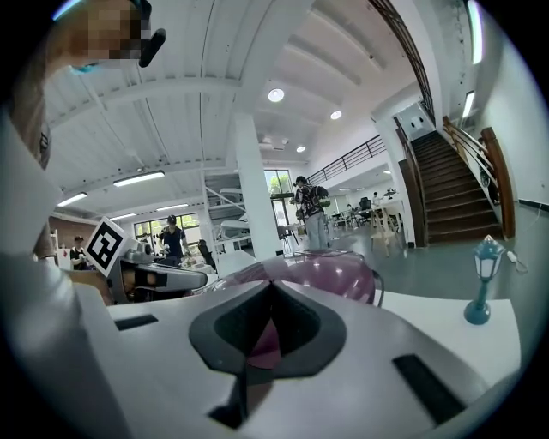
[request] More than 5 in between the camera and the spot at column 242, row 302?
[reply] nope
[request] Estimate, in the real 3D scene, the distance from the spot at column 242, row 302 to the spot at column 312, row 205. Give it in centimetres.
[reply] 252.7 cm
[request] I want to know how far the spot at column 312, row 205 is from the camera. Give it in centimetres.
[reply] 247.0 cm
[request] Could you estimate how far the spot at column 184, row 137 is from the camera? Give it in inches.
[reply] 72.1 in
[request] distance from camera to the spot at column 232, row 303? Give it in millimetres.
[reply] 77 mm
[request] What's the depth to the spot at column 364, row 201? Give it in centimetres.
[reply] 463.7 cm
